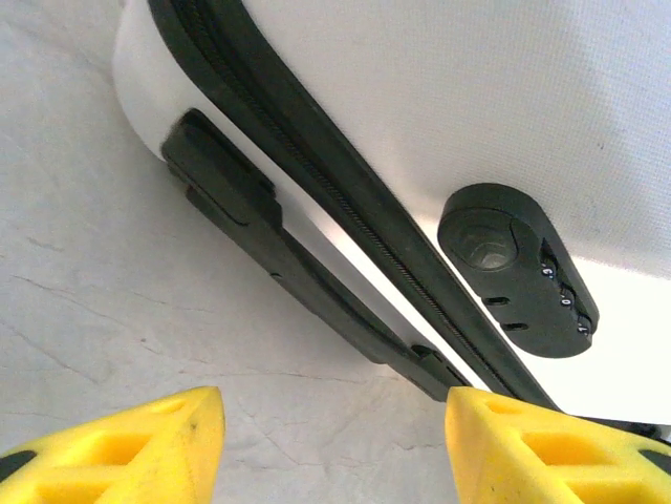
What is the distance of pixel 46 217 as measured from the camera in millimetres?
174

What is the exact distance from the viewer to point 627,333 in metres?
0.159

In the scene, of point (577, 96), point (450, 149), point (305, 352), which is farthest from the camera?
point (305, 352)

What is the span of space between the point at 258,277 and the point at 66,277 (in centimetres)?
9.9

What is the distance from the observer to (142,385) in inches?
7.44

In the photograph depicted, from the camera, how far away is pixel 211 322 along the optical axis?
21.8 centimetres

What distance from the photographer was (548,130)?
106 mm

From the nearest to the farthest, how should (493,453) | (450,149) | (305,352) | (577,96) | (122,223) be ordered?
1. (493,453)
2. (577,96)
3. (450,149)
4. (122,223)
5. (305,352)

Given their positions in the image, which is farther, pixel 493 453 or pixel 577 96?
pixel 577 96

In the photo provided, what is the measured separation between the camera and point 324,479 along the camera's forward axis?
0.252 metres

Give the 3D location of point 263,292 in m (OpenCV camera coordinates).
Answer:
(-0.039, 0.023, 0.245)

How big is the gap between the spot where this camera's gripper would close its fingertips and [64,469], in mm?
52

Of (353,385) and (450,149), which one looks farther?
(353,385)

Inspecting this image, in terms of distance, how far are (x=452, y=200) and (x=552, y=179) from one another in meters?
0.029

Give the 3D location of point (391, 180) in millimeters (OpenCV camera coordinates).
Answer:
(22, -25, 143)

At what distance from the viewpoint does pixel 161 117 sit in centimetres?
16.8

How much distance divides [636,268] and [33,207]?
0.746 feet

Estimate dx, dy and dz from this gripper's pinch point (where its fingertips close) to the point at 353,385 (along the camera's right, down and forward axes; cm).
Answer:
(1.6, 5.6, 19.1)

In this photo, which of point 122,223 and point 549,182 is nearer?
point 549,182

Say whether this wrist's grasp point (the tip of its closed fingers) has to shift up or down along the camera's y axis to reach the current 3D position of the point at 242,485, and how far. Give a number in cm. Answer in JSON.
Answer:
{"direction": "down", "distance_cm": 8.7}

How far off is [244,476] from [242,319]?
8.2cm

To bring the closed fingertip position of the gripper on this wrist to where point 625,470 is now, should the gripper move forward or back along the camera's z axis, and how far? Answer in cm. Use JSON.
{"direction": "back", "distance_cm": 3.5}

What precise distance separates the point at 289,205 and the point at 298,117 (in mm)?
45

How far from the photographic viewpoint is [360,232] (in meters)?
0.161

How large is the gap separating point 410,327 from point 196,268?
116 millimetres

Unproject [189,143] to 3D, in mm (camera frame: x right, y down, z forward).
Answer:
(-51, -40, 150)

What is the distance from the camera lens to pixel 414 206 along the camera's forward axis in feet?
0.484
